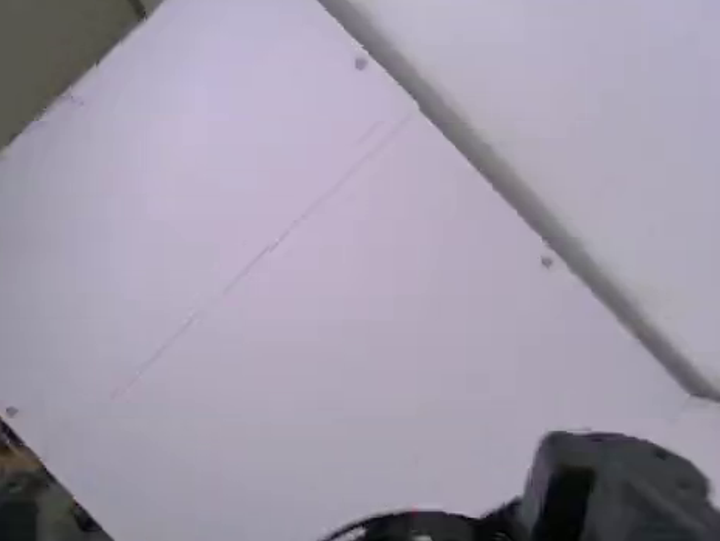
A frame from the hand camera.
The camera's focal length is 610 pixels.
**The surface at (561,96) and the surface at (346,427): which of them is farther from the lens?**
The surface at (346,427).

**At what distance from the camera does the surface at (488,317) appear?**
About 91.8 cm.

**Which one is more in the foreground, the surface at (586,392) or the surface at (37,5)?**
The surface at (586,392).

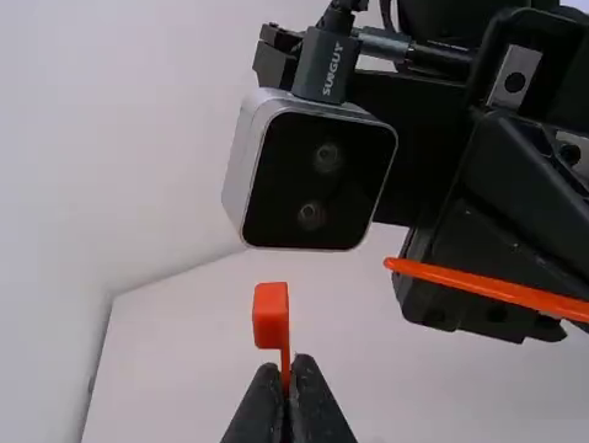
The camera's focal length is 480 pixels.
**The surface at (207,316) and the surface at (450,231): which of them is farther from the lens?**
The surface at (207,316).

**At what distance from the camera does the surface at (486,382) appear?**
About 54.5 cm.

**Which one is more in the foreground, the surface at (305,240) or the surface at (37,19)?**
The surface at (305,240).

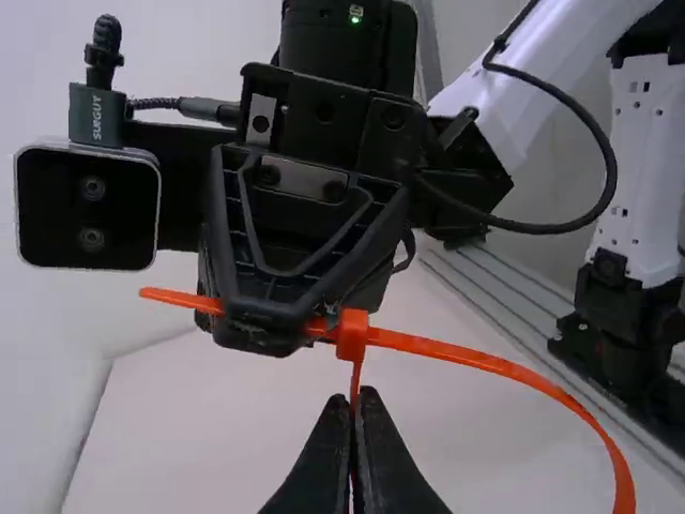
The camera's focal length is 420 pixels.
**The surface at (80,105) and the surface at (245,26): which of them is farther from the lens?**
The surface at (245,26).

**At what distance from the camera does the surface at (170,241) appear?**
About 16.7 cm.

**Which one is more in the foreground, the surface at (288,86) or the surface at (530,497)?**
The surface at (288,86).

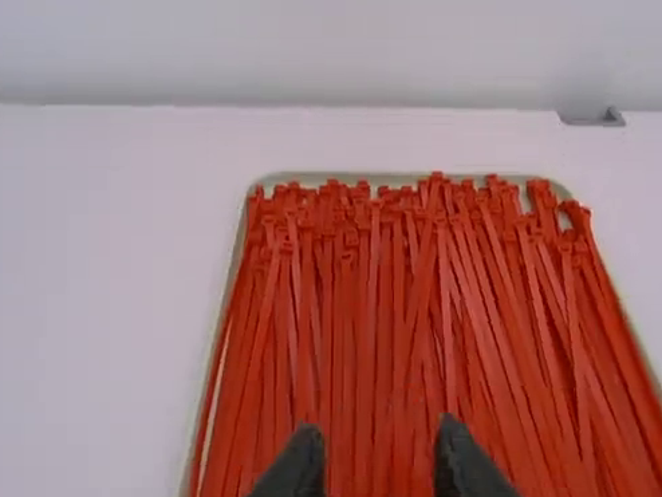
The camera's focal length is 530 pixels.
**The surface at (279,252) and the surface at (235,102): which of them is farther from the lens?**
The surface at (235,102).

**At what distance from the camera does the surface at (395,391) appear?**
About 28.6 cm.

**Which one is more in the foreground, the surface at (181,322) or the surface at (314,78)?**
The surface at (181,322).

